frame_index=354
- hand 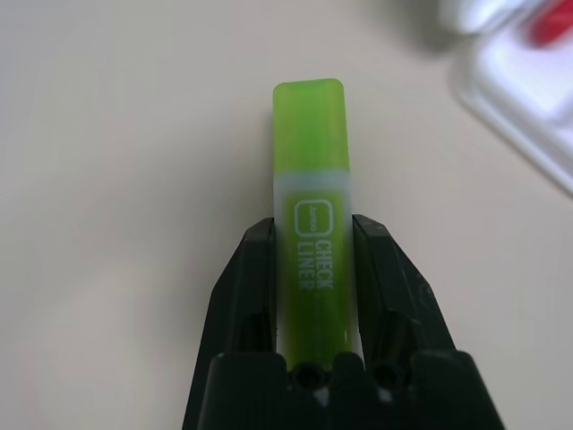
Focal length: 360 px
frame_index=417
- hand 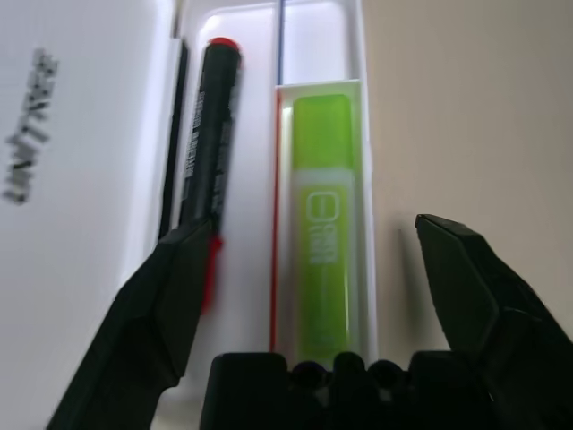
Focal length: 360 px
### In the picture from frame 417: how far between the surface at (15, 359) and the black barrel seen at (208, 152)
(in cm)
around 9.3cm

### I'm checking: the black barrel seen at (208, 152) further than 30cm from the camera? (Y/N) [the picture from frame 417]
N

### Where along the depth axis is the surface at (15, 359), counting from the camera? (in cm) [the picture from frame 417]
around 10.3cm

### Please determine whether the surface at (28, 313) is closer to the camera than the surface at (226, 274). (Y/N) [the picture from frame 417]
Y

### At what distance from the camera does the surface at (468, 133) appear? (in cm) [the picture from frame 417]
around 14.9cm

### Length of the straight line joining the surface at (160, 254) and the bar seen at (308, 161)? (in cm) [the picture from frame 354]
around 7.0cm

